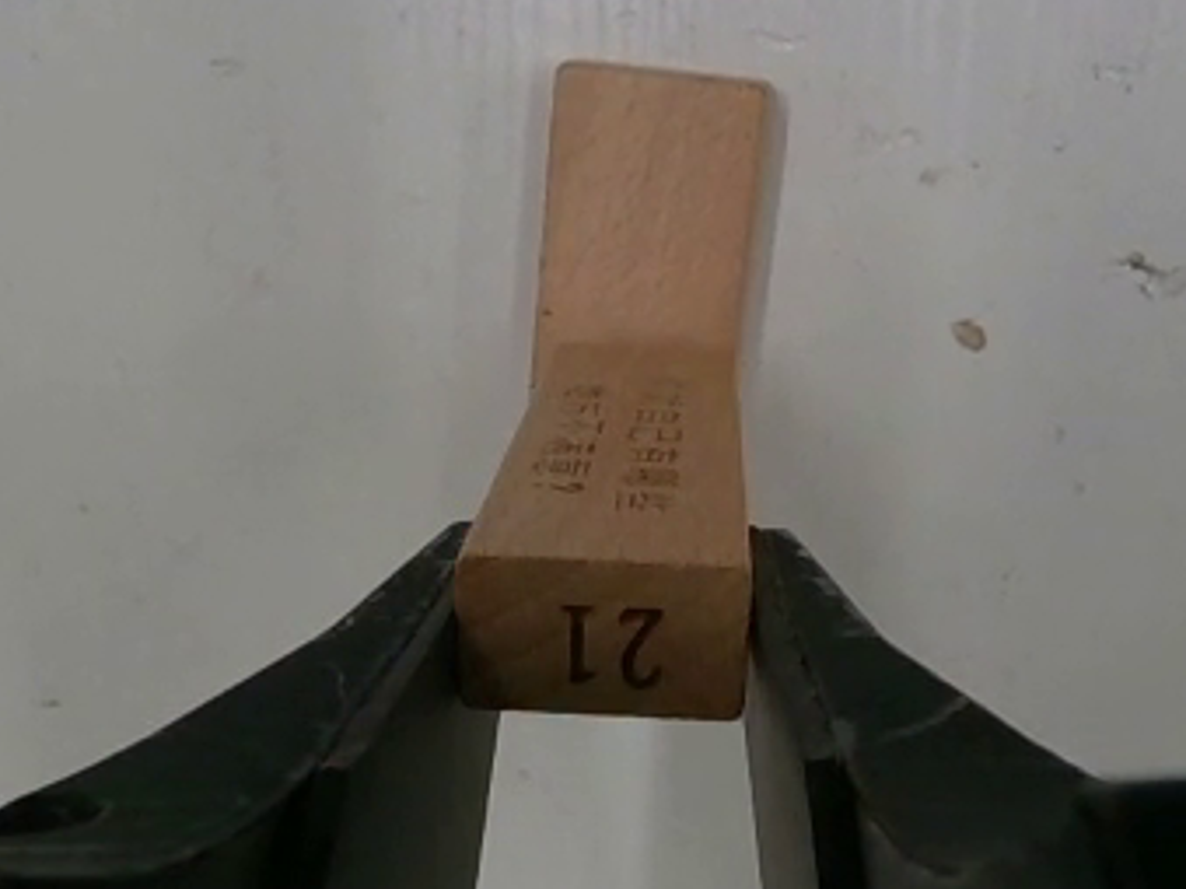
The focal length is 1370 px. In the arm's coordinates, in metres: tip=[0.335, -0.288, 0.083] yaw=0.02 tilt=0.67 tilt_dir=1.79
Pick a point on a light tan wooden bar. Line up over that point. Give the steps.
Light tan wooden bar: at (652, 372)
Spot straight below the gripper: (614, 557)
Error right in the image ≈ -0.002 m
Error up in the image ≈ 0.013 m
Image right, in the arm's axes = (cos(yaw), sin(yaw)) = (cos(0.02), sin(0.02)) = (1.000, 0.020)
Image up, in the arm's axes = (-sin(yaw), cos(yaw)) = (-0.020, 1.000)
Move = error right · image right + error up · image up = -0.002 · (1.000, 0.020) + 0.013 · (-0.020, 1.000) = (-0.002, 0.013) m
Goal = tip + move = (0.335, -0.288) + (-0.002, 0.013) = (0.333, -0.275) m
Distance to move = √((-0.002)² + 0.013²) = 0.013 m
Lined up before the move (within 0.02 m)? 0.013 < 0.02, so yes
